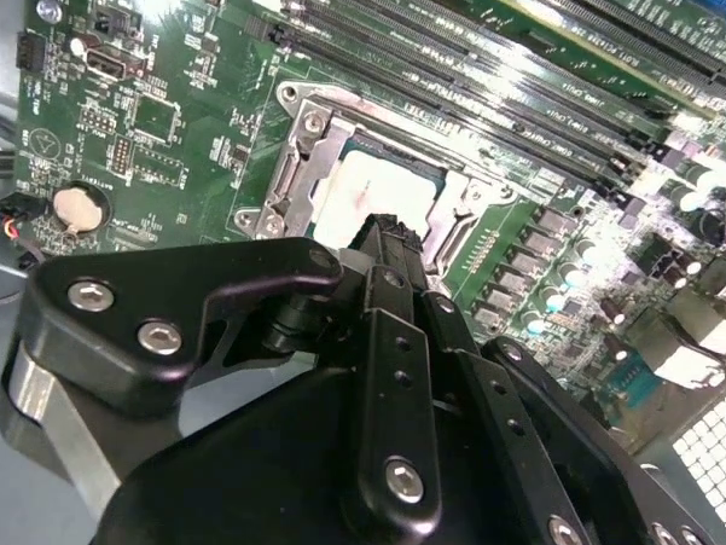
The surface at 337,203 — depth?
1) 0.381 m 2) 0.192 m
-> 2) 0.192 m
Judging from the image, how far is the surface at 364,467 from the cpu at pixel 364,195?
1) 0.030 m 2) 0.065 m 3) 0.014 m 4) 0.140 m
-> 4) 0.140 m
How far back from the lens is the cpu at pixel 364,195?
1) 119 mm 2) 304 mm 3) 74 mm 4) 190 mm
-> 4) 190 mm
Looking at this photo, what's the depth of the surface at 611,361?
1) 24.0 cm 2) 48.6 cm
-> 1) 24.0 cm
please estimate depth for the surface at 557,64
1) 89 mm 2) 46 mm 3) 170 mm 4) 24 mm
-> 3) 170 mm
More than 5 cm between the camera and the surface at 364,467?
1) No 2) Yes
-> 2) Yes
